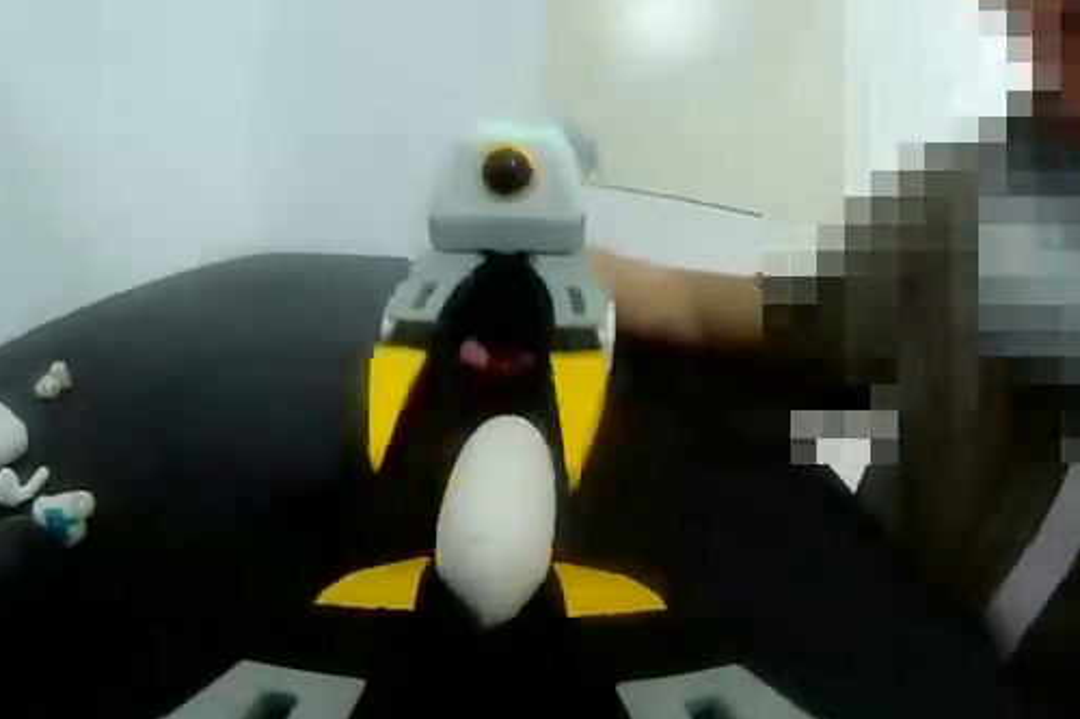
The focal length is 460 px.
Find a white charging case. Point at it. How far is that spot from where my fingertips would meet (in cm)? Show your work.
Where the fingertips would meet: pixel (482, 527), depth ≈ 12.4 cm
White charging case: pixel (493, 519), depth ≈ 9.6 cm
Forward = object depth − fingertip depth = 9.6 − 12.4 = -2.8 cm
Right of the fingertips ≈ 0.3 cm
Down from the fingertips ≈ -1.3 cm
Distance = √(forward² + right² + down²) = √((-2.8)² + 0.3² + (-1.3)²) = 3.1 cm
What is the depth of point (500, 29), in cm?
61.6
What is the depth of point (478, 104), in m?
0.67
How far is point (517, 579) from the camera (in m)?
0.09
